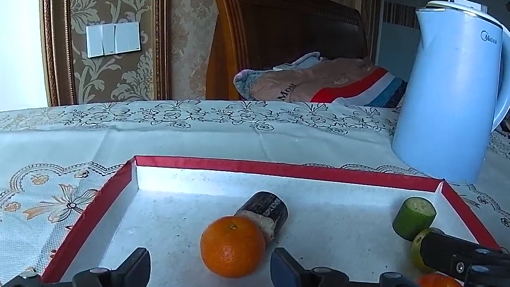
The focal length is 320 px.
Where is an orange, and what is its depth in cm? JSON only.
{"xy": [232, 243], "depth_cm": 19.8}
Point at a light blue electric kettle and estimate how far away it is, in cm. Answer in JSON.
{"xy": [453, 101], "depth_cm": 31.1}
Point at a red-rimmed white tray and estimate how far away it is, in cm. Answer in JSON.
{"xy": [158, 204], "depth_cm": 28.1}
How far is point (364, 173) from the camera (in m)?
0.278
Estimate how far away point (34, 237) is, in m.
0.235
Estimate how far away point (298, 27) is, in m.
1.451
